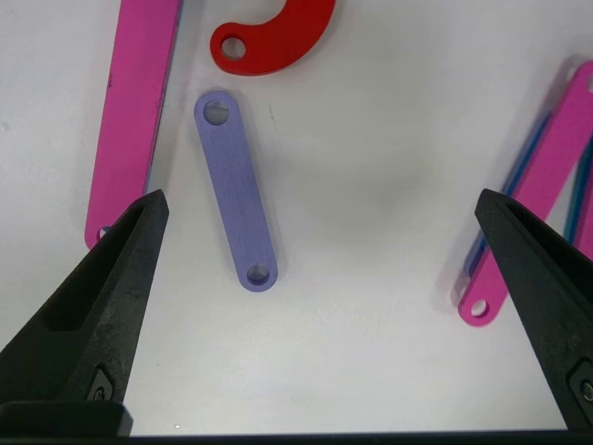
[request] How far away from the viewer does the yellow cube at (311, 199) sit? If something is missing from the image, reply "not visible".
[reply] not visible
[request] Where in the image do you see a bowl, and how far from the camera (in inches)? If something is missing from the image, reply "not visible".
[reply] not visible
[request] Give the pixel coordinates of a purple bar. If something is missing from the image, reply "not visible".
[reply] (236, 191)
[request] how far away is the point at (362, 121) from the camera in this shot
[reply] 6.8 inches
